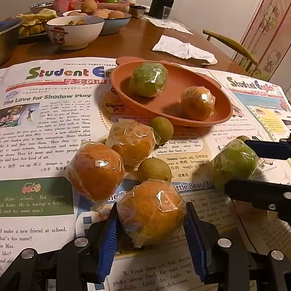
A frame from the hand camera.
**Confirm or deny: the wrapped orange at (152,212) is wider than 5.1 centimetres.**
No

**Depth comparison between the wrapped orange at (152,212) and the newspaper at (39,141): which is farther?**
newspaper

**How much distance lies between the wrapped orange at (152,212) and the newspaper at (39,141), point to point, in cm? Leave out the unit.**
12.5

